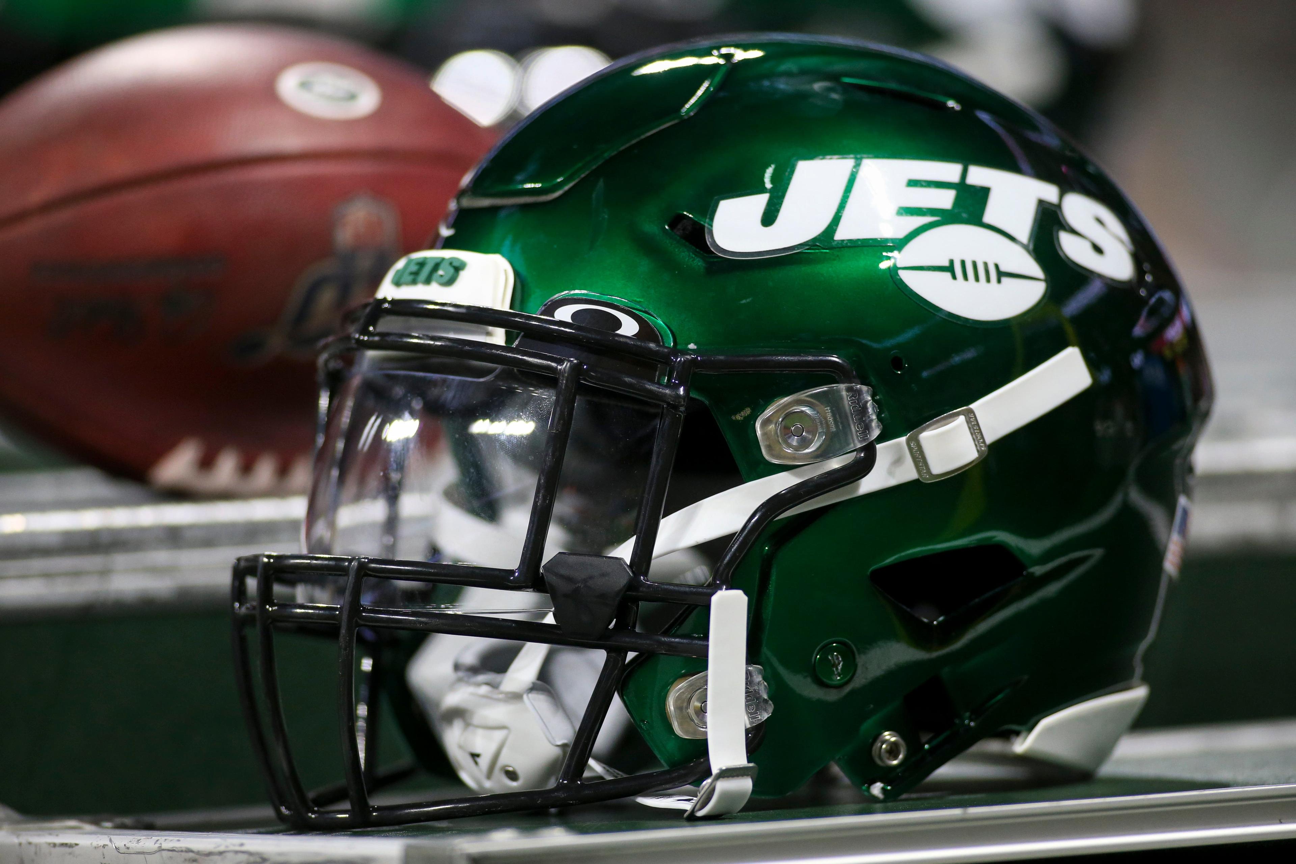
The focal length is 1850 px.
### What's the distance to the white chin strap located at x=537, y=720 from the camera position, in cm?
about 59.6 cm

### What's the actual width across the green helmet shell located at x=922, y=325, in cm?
about 22.6 cm

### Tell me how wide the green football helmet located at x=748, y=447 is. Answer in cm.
about 25.0 cm

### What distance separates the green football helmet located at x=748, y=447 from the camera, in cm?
about 57.8 cm

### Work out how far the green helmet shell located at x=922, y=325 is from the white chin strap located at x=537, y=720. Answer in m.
about 0.177 m

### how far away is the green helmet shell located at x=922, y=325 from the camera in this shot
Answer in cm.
about 58.8 cm

